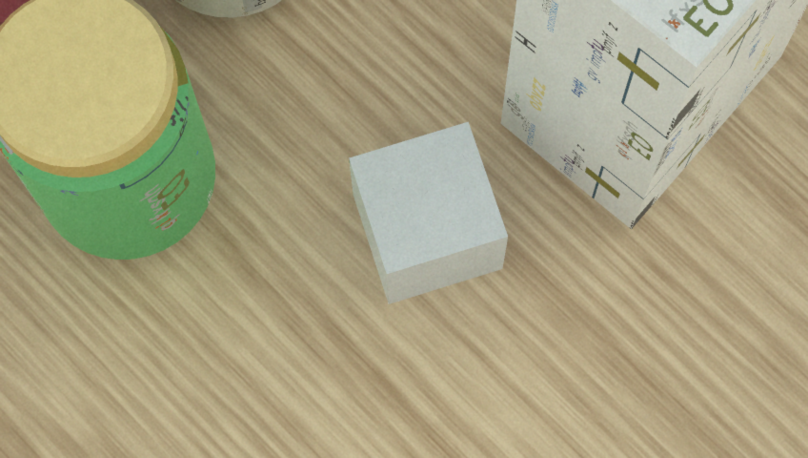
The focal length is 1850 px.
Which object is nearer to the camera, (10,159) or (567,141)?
(10,159)

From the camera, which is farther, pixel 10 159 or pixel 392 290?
pixel 392 290

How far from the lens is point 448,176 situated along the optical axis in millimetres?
660

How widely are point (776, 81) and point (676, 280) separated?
90 mm

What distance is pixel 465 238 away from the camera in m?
0.654

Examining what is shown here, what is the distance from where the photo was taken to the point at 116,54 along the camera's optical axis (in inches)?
23.69

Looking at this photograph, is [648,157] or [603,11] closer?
[603,11]

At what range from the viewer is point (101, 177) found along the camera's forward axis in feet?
1.995

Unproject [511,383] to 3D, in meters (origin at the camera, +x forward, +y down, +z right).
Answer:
(0.685, 0.057, 0.040)

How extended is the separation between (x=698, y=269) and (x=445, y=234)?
0.106 metres

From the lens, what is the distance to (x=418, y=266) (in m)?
0.655

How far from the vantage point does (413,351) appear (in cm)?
68.9

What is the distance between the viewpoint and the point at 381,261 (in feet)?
2.158

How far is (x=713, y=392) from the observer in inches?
26.92

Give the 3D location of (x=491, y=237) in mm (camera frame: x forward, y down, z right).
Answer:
(654, 3, 31)

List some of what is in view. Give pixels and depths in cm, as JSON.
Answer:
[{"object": "block", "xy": [428, 212], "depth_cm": 65.7}]

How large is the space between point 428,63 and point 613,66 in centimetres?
15.0

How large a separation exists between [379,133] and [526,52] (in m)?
0.101
